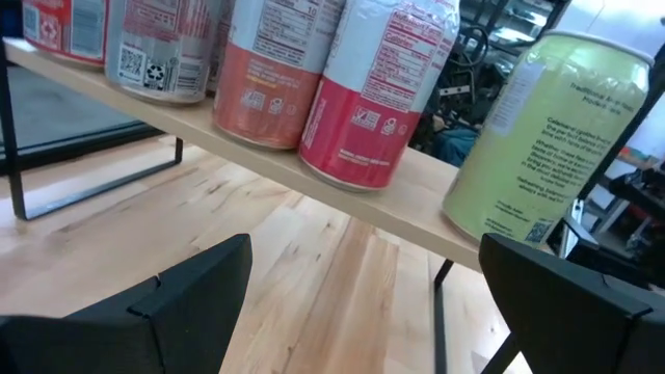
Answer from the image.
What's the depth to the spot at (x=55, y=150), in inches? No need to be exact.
15
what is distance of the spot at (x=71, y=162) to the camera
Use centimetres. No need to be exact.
41
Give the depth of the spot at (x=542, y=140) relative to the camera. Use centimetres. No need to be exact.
18
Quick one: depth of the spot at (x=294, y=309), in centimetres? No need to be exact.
31
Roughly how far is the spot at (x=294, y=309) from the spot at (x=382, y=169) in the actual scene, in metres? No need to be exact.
0.17
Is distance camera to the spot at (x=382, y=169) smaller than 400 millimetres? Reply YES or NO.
YES
